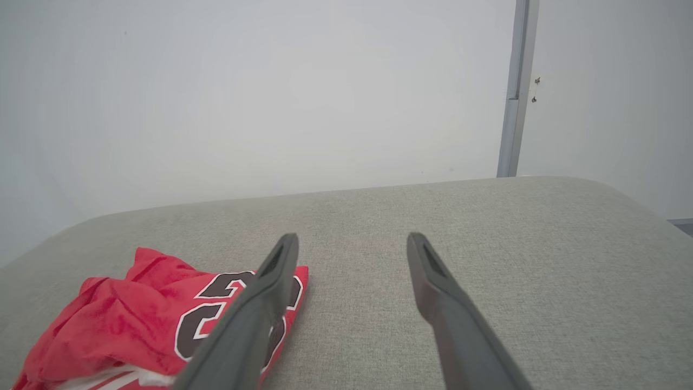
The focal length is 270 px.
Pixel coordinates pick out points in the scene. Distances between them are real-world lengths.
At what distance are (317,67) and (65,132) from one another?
69.7 cm

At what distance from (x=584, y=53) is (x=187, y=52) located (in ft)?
2.70

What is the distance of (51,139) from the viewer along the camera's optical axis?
68.6 cm

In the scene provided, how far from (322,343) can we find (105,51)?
752 mm

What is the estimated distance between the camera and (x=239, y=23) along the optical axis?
0.53 metres

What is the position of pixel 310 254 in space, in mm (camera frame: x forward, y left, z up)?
(319, 41, -72)

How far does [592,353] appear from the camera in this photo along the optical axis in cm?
18.1

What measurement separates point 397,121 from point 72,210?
993mm

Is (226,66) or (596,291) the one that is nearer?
(596,291)

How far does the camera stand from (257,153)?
66.2 cm

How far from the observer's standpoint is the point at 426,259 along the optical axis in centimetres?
8.8

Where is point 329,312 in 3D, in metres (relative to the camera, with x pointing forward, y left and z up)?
(0.246, 0.014, -0.109)

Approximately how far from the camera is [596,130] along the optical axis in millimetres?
592

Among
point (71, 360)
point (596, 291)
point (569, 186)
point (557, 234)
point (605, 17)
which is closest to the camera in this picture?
point (71, 360)

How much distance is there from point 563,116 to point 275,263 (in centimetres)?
74.0

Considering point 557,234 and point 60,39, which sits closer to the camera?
point 557,234

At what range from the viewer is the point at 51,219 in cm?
81.2

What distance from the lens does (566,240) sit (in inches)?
11.15

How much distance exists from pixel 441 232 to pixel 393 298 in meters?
0.11

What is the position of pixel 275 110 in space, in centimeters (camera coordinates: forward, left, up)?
(60.9, 15.9, 19.0)

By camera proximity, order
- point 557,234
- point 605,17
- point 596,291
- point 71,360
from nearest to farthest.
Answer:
1. point 71,360
2. point 596,291
3. point 557,234
4. point 605,17

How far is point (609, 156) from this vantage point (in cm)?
61.7
